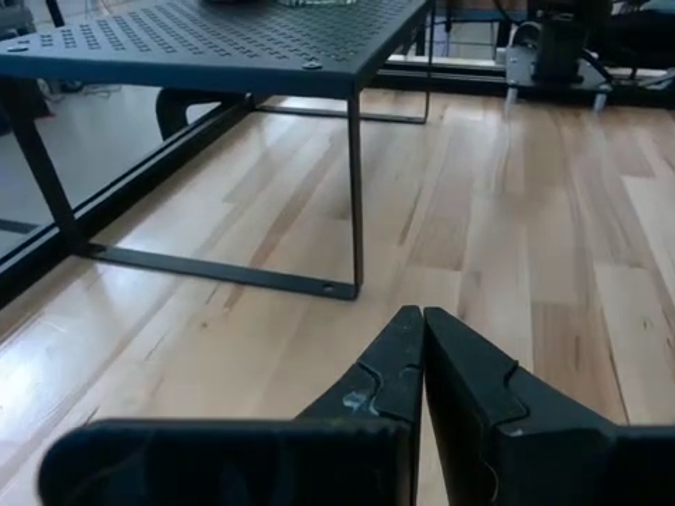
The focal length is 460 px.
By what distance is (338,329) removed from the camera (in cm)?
26.8

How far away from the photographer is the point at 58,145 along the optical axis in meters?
2.402

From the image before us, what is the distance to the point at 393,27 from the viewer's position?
29.3 centimetres

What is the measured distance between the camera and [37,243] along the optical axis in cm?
33.1

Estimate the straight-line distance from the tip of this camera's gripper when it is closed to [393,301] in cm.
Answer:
17.8

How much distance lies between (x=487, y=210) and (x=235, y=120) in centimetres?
32.1

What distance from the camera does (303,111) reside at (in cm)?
56.5

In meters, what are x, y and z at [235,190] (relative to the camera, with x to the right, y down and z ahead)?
(-0.089, -0.055, 0.416)

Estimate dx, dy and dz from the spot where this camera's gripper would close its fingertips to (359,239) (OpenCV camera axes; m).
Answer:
(-0.008, -0.028, 0.159)

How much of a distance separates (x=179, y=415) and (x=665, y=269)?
0.318m

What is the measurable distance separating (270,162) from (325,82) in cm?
25.0

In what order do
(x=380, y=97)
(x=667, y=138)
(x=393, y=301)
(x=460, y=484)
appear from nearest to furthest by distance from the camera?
1. (x=460, y=484)
2. (x=393, y=301)
3. (x=667, y=138)
4. (x=380, y=97)

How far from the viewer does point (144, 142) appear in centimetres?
235.2

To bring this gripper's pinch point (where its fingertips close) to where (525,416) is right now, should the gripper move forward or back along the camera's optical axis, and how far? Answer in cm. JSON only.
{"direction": "back", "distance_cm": 5.2}

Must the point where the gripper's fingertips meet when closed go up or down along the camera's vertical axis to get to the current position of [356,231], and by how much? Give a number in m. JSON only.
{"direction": "up", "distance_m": 0.033}

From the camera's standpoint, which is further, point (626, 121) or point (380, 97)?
point (380, 97)

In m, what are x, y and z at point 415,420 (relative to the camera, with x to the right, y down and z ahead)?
(0.011, 0.023, 0.061)

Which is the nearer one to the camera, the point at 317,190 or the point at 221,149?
the point at 317,190

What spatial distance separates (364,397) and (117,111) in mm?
3107

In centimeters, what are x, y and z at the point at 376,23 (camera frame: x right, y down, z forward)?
(2.6, -15.5, 30.7)

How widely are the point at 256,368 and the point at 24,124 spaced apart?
0.217 metres

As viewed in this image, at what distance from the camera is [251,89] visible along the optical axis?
0.228 metres

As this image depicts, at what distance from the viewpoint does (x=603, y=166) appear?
420 millimetres

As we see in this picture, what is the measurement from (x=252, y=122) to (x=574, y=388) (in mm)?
451

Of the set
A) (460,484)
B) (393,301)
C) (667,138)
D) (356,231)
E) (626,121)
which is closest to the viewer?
(460,484)

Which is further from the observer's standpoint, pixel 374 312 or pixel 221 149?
pixel 221 149

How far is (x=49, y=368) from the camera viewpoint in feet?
0.855
